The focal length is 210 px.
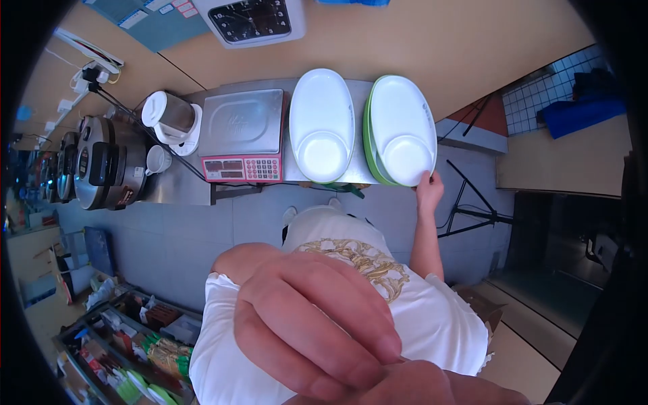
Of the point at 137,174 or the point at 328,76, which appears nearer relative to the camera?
the point at 328,76

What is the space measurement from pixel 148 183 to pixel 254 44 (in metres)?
0.834

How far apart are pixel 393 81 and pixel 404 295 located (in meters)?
0.625

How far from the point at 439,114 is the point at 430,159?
54.8 cm

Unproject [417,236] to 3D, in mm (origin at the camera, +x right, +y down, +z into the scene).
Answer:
(248, 84, 498)

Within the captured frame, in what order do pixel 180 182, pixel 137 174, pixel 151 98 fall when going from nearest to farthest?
pixel 151 98, pixel 137 174, pixel 180 182

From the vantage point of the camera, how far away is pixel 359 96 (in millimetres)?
712

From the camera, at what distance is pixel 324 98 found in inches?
22.93

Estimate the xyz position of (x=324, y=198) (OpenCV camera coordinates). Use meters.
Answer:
(0.012, -0.043, 1.505)

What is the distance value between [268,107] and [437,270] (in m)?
0.678

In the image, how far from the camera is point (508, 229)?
5.162 ft

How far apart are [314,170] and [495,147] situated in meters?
1.862

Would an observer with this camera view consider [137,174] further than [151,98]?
Yes

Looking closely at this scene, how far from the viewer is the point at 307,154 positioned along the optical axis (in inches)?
23.72

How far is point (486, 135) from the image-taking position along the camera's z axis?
130.8 centimetres

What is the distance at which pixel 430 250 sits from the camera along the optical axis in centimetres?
46.2

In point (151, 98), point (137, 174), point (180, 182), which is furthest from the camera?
point (180, 182)

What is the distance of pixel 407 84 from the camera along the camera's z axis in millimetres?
560

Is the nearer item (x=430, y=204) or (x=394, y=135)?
(x=430, y=204)

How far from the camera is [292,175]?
73.6 cm

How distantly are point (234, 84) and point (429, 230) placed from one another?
886 millimetres

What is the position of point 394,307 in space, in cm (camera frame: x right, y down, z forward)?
(8.7, 12.5, 21.7)

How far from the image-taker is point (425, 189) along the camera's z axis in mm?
506
